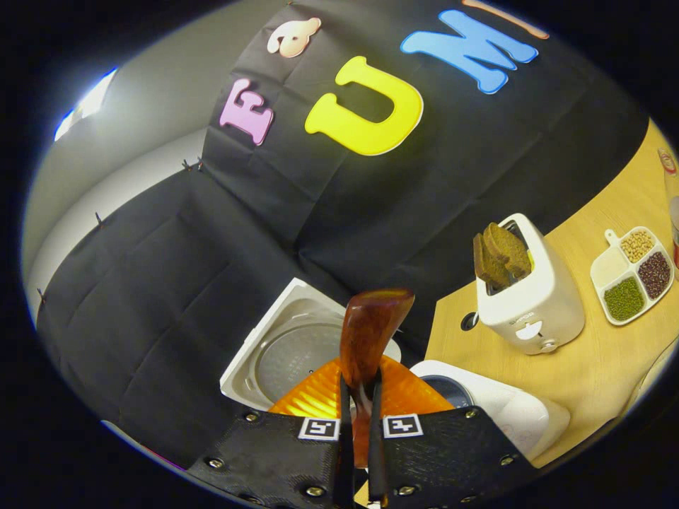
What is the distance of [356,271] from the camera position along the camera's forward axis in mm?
811

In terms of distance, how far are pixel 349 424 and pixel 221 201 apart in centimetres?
97.4

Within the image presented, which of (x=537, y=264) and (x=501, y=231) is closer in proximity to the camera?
(x=537, y=264)

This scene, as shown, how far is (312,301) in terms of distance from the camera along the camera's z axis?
0.278m

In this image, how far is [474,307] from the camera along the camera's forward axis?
1.679 feet

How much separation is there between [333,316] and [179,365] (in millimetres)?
1008

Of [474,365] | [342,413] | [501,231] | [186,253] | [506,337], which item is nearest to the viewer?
[342,413]

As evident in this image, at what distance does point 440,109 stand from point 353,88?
0.253m

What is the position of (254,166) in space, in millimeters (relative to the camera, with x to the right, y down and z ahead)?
(-326, -377, 765)

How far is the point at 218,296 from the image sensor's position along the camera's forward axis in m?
0.906

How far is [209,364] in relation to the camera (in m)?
0.786

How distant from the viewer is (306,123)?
0.591 meters

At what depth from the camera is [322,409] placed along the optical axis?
7.6 cm

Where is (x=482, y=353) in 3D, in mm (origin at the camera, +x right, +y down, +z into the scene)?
(301, 240, 372)

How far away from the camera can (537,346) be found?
0.216 metres

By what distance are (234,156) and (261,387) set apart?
90.7 centimetres

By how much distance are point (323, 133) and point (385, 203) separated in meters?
0.307

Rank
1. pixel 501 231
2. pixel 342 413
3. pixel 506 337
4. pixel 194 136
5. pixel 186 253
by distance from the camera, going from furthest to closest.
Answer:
pixel 186 253
pixel 194 136
pixel 501 231
pixel 506 337
pixel 342 413

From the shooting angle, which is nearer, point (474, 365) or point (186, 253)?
point (474, 365)

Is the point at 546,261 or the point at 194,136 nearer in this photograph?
the point at 546,261

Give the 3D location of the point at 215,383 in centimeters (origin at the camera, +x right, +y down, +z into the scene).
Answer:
(-58.9, 66.5, 77.2)

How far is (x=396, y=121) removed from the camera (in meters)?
0.489

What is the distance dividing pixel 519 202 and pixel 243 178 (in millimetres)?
959
